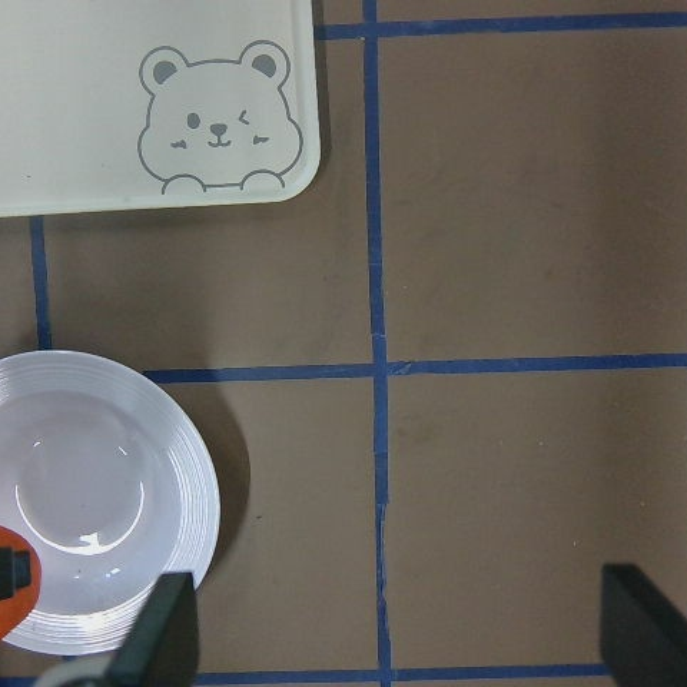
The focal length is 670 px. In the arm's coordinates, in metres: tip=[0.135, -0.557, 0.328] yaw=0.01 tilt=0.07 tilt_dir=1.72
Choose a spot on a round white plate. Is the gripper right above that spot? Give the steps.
Round white plate: at (57, 447)
Spot straight below the gripper: (367, 401)
Error right in the image: about -0.230 m
Error up in the image: about -0.027 m
Image right, in the arm's axes = (cos(yaw), sin(yaw)) = (cos(0.01), sin(0.01)) = (1.000, 0.010)
Image up, in the arm's axes = (-sin(yaw), cos(yaw)) = (-0.010, 1.000)
Move = error right * image right + error up * image up = -0.230 * (1.000, 0.010) + (-0.027) * (-0.010, 1.000) = (-0.230, -0.029) m
Target = tip + move = (0.135, -0.557) + (-0.230, -0.029) = (-0.095, -0.586) m
Distance to move = sqrt((-0.230)^2 + (-0.029)^2) = 0.232 m
Lined up (within 0.02 m)? 0.232 >= 0.02, so no
